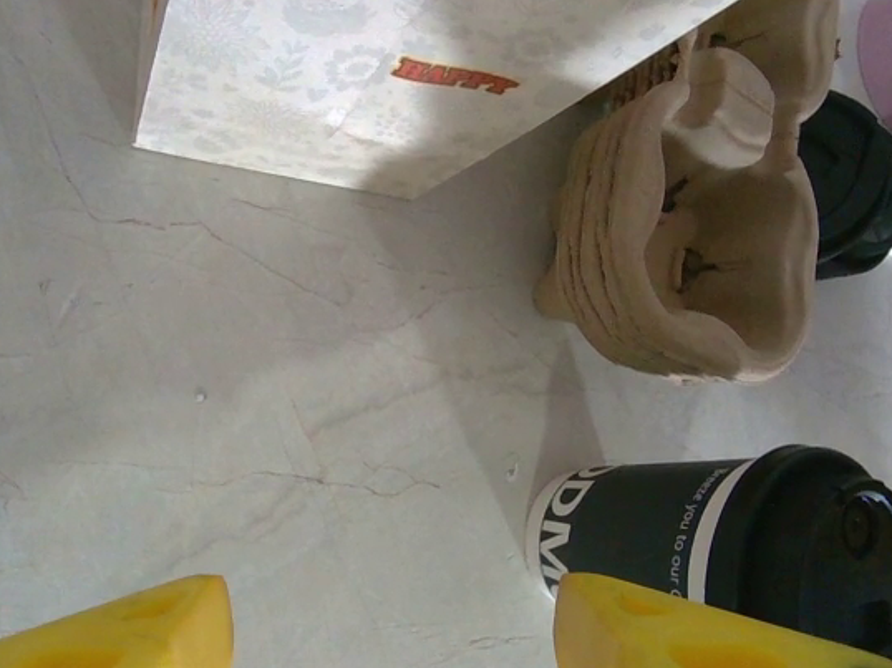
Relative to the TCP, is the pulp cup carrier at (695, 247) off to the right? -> Yes
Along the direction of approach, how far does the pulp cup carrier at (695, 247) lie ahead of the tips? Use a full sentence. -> The fingertips would come level with the pulp cup carrier at (695, 247) after a forward move of 0.215 m.
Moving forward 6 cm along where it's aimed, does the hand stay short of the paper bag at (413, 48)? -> Yes
